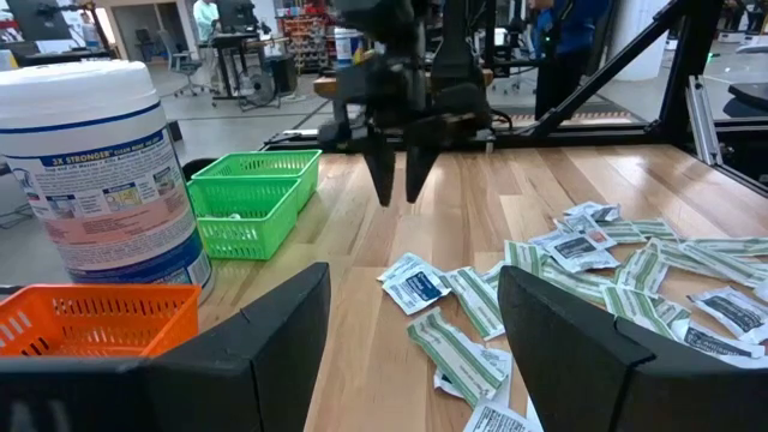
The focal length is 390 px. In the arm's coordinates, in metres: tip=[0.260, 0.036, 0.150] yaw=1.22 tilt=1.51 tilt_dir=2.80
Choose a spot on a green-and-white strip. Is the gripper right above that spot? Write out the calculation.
Green-and-white strip: at (444, 342)
Spot straight below the gripper: below the image
Offset right in the image ≈ 0.022 m
Offset up in the image ≈ 0.149 m
Image right, in the arm's axes = (cos(yaw), sin(yaw)) = (cos(1.22), sin(1.22)) = (0.344, 0.939)
Image up, in the arm's axes = (-sin(yaw), cos(yaw)) = (-0.939, 0.344)
Move = offset right × image right + offset up × image up = 0.022 × (0.344, 0.939) + 0.149 × (-0.939, 0.344) = (-0.132, 0.072) m
New position = tip + move = (0.260, 0.036) + (-0.132, 0.072) = (0.128, 0.108) m
Distance to move = √((-0.132)² + 0.072²) = 0.150 m
Lined up (within 0.02 m)? 0.150 ≥ 0.02, so no
